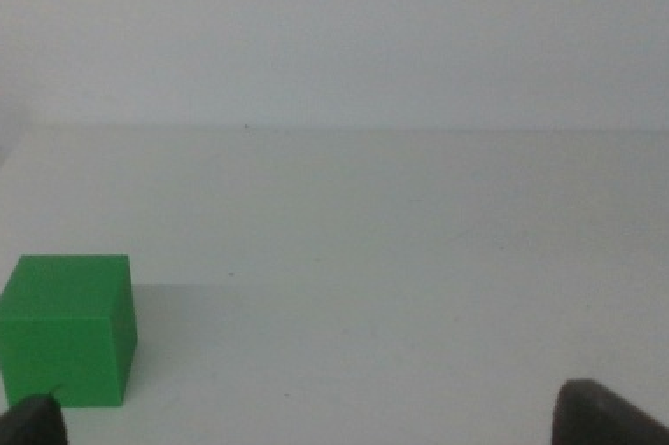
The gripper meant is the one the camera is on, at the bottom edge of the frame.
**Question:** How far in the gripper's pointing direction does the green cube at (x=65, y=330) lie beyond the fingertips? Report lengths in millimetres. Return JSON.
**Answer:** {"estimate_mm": 205}

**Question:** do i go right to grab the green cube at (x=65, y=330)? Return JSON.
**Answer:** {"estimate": false}

